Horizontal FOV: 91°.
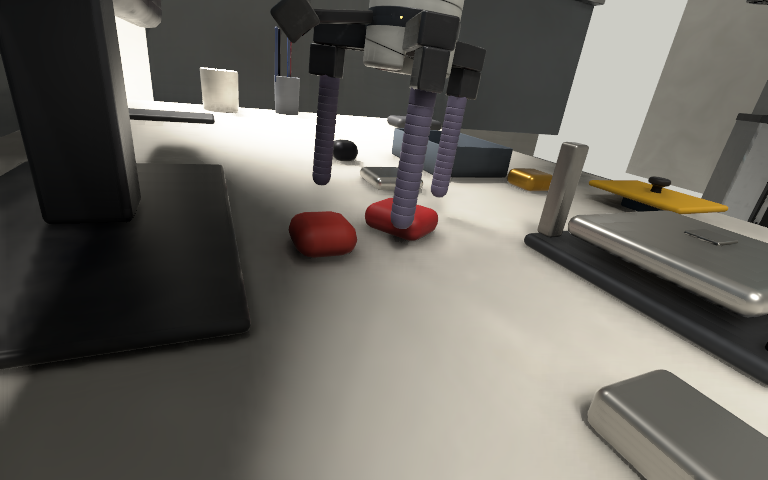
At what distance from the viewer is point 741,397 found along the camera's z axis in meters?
0.180

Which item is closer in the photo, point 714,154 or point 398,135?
point 398,135

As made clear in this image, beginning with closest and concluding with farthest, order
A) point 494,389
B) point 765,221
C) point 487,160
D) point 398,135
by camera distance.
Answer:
point 494,389, point 487,160, point 398,135, point 765,221

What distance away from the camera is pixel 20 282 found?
0.188 m

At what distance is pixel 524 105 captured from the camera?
5.568 feet

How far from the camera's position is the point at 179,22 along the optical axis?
1.102 m

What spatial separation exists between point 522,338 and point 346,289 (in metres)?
0.104

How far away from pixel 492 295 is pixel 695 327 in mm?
112

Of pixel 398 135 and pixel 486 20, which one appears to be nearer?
pixel 398 135

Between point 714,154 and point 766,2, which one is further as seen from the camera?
point 714,154

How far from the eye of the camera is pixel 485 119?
64.79 inches

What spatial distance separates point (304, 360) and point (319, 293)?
0.058 m

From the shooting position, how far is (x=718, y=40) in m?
4.413

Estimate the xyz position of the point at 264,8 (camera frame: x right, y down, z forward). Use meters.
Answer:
(-0.368, -0.713, 1.170)

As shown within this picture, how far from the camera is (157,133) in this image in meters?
0.607

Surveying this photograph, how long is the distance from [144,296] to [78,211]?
0.369 ft

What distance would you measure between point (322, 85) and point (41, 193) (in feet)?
0.676

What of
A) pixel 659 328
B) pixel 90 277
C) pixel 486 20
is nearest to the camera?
pixel 90 277

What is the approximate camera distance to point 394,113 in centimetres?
147.1

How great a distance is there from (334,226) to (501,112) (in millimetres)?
1604

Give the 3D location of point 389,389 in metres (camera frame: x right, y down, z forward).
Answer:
(0.002, 0.063, 0.160)

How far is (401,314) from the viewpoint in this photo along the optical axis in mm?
213

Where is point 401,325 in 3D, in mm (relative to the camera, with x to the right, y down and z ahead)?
(9, 46, 203)
